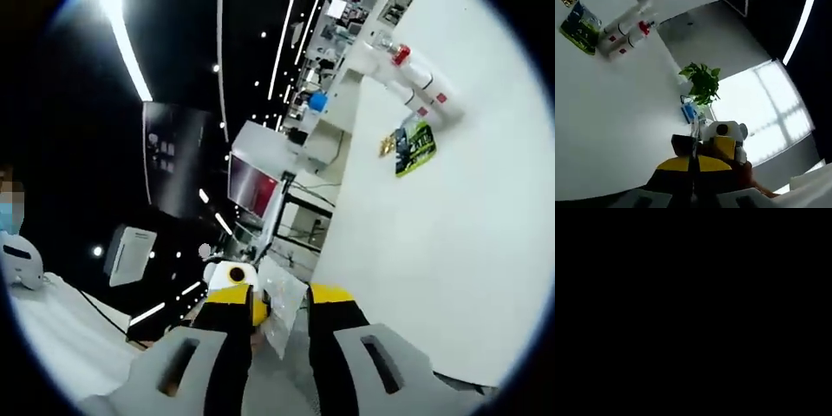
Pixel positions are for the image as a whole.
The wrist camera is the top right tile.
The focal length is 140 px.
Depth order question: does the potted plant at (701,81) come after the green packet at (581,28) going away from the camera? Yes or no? yes
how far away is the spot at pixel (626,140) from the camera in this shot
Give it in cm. Around 28.3 centimetres.
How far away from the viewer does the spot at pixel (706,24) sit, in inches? Estimated at 117.7 inches.
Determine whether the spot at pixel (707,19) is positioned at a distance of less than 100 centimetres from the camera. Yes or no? no
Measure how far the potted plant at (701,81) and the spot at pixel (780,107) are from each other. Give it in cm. I get 194.6 centimetres.
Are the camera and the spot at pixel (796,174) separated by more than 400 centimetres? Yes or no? no
